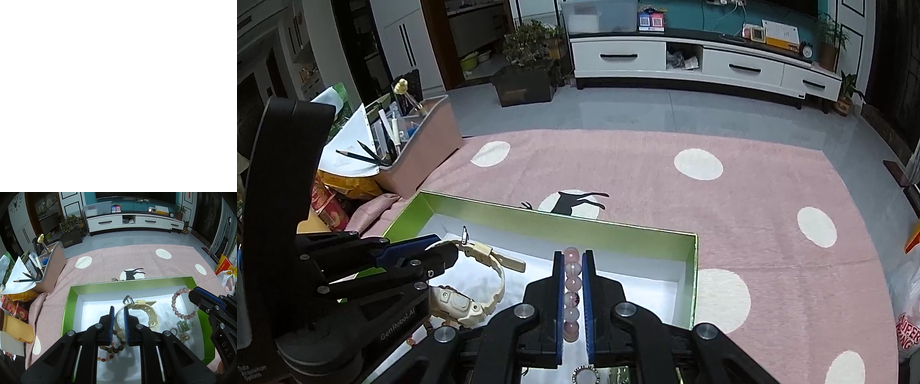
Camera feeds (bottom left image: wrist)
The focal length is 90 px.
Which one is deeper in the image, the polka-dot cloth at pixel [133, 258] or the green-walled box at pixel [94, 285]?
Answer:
The polka-dot cloth is further.
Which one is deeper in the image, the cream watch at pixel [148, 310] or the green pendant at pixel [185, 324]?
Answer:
The green pendant is further.
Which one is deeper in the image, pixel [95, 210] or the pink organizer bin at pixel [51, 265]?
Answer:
Pixel [95, 210] is further.
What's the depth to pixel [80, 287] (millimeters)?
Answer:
About 168 mm.
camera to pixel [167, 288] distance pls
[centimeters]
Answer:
It's 19.2 cm away.
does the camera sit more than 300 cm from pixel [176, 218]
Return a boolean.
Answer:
False
